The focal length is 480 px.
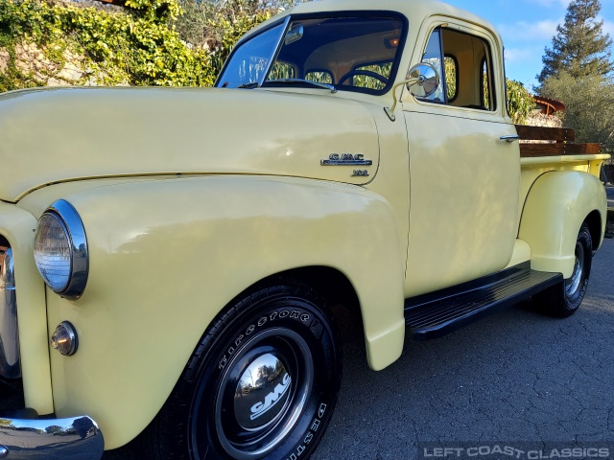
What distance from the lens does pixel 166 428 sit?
59.6 inches

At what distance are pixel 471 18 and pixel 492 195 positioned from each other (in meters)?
1.07

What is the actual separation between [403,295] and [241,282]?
986 mm

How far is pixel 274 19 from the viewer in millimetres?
2975

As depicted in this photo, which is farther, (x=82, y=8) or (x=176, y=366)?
(x=82, y=8)

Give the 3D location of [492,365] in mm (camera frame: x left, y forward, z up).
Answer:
(-1146, 2967, -838)

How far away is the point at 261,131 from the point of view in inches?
75.1

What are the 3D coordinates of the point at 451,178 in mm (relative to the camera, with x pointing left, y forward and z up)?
(-782, 2604, 278)

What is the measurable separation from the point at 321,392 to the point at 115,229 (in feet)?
3.74

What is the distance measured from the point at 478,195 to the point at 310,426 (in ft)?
5.37

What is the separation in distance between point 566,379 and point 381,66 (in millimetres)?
2098

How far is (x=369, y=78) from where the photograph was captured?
2613 millimetres

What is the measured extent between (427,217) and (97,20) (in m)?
6.18

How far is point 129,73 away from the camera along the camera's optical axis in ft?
23.2

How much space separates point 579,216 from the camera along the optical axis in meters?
3.56

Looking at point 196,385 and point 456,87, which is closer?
point 196,385

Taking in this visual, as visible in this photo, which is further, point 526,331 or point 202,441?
point 526,331

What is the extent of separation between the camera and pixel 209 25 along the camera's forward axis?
34.0 ft

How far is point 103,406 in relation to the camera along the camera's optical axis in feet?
4.48

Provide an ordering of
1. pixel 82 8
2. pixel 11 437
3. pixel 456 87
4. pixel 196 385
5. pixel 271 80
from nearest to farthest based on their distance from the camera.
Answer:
1. pixel 11 437
2. pixel 196 385
3. pixel 271 80
4. pixel 456 87
5. pixel 82 8

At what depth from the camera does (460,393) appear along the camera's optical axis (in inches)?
104

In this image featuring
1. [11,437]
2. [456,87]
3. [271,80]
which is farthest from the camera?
[456,87]

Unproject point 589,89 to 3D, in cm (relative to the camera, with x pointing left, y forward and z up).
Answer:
(-1181, 2008, 587)
